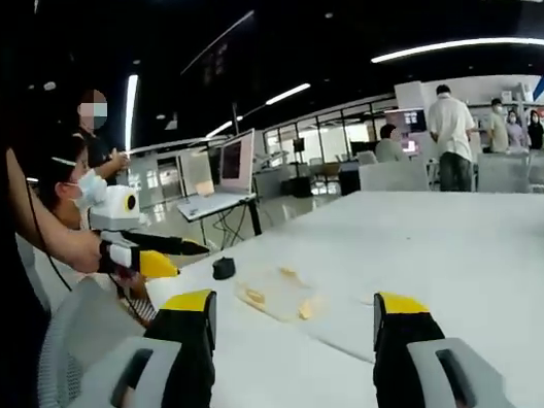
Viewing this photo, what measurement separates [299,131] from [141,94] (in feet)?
12.211

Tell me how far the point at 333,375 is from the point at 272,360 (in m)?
0.089

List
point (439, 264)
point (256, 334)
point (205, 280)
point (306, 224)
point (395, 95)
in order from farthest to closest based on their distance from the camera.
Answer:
1. point (395, 95)
2. point (306, 224)
3. point (205, 280)
4. point (439, 264)
5. point (256, 334)

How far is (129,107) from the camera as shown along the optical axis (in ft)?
9.987

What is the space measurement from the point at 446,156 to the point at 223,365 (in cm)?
264.8

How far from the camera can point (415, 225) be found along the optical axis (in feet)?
1.888

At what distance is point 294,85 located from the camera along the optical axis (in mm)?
4380

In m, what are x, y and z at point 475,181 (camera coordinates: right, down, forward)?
(2.465, -0.257, 1.789)

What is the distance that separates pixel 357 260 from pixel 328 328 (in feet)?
0.749

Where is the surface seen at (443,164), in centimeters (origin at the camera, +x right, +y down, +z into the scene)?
(192.6, -44.3, 188.3)

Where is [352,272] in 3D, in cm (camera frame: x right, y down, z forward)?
(17.2, 14.9, 43.2)

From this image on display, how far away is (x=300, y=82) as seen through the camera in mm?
4327

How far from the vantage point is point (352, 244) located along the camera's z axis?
22.24 inches

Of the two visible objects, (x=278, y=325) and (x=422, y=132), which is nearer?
(x=278, y=325)

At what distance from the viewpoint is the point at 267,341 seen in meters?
0.290

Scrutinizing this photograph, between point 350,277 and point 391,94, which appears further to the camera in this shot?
point 391,94

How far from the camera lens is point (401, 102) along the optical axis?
4.233 m

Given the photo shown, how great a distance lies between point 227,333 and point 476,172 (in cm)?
298.2

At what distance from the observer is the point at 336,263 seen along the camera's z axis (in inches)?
19.23

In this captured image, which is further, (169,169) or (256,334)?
(169,169)

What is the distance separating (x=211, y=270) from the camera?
0.575 meters

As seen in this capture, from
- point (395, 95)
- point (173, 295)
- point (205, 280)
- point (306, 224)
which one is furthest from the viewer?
point (395, 95)

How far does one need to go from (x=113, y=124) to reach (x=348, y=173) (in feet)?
16.385
